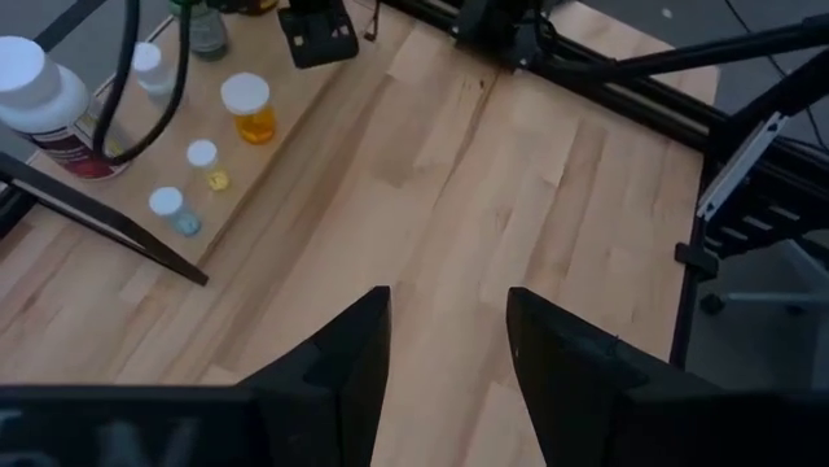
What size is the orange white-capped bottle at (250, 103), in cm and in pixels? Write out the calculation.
True size ≈ 7.4 cm
Edges: (236, 74), (269, 140)
Size in the image = sqrt((269 - 236)^2 + (140 - 74)^2) = 74 px
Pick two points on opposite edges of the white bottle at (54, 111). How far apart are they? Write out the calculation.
True size ≈ 6.4 cm
Edges: (31, 142), (80, 79)
Size in the image = sqrt((80 - 31)^2 + (142 - 79)^2) = 80 px
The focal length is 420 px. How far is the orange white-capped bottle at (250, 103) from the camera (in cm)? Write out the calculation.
Depth = focal length * true size / size in the image = 420 * 7.4 / 74 = 42.0 cm
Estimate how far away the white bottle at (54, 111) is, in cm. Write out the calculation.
Depth = focal length * true size / size in the image = 420 * 6.4 / 80 = 33.6 cm
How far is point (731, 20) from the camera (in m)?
2.170
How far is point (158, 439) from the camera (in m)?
0.035
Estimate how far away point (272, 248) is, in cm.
46.8
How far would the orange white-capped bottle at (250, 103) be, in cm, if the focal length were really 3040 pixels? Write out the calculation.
Depth = focal length * true size / size in the image = 3040 * 7.4 / 74 = 304.0 cm
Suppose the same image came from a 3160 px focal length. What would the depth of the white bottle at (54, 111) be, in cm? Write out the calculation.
Depth = focal length * true size / size in the image = 3160 * 6.4 / 80 = 252.8 cm
